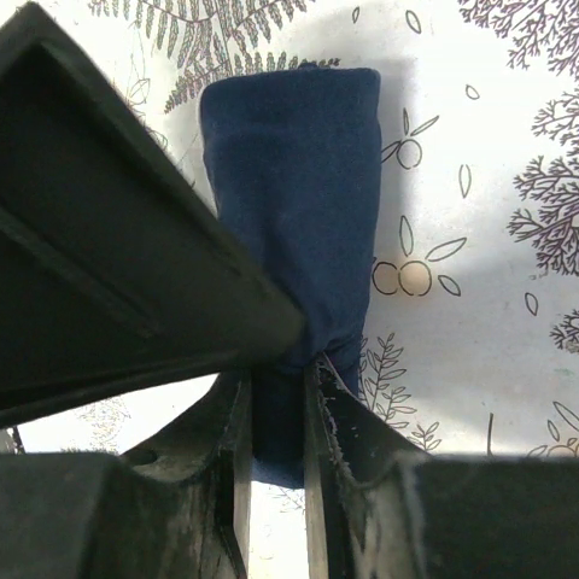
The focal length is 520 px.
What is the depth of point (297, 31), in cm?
13.5
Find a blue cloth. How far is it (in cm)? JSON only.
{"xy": [291, 132], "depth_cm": 11.4}
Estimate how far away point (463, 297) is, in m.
0.131
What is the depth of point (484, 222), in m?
0.123
